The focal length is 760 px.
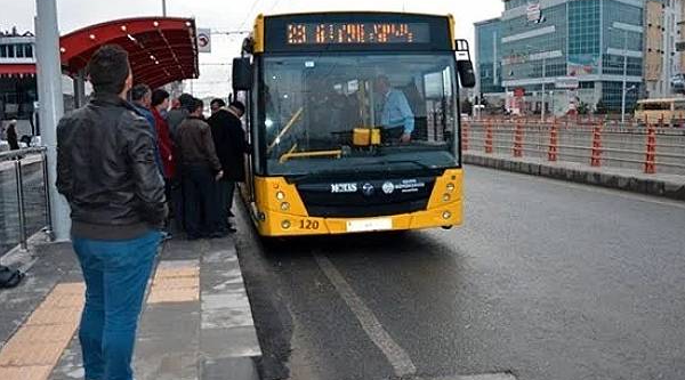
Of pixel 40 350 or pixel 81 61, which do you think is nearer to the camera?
pixel 40 350

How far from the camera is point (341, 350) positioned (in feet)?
17.9

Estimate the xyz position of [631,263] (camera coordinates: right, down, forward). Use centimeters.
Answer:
(307, 77, 805)

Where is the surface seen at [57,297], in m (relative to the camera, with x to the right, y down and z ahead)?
(-2.34, 0.88, 6.18)

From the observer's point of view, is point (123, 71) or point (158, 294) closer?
point (123, 71)

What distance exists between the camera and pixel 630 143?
1993cm

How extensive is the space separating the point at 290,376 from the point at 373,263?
11.8ft

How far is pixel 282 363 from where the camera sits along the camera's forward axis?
5268mm

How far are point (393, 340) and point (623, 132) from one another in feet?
48.0

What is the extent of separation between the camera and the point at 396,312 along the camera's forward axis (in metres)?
6.42

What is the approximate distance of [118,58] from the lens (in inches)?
145

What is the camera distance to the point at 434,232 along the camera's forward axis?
10471 mm

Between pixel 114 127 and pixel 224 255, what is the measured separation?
4577 mm

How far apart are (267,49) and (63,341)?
4.64 metres

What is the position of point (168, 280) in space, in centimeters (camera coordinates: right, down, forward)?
(-159, 82, 688)

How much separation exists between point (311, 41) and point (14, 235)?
3898 mm

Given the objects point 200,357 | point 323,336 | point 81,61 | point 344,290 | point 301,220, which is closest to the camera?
point 200,357

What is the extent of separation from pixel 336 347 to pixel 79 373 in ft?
6.15

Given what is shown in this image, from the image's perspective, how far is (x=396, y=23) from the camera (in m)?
9.00

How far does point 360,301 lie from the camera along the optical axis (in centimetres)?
678

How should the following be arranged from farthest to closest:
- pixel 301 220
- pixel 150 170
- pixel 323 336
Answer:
pixel 301 220, pixel 323 336, pixel 150 170

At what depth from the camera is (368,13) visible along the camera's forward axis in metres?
9.01

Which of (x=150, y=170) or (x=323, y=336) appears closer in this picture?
(x=150, y=170)
